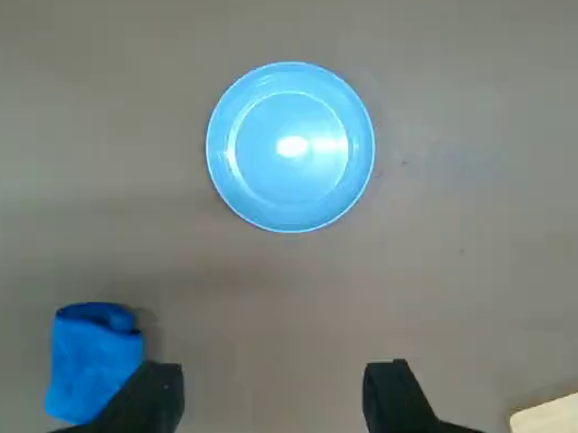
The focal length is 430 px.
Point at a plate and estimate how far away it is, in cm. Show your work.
Position in the image: (291, 143)
Opposite edges: (290, 62), (290, 232)
Size in the image = 232 - 62 = 170 px
Real size ≈ 19.7 cm
Depth = focal length · real size / size in the image = 430 · 19.7 / 170 = 49.8 cm
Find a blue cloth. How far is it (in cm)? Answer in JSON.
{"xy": [96, 341], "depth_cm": 51.5}
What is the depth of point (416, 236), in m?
0.540
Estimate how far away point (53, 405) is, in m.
0.530
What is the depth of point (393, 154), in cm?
52.3
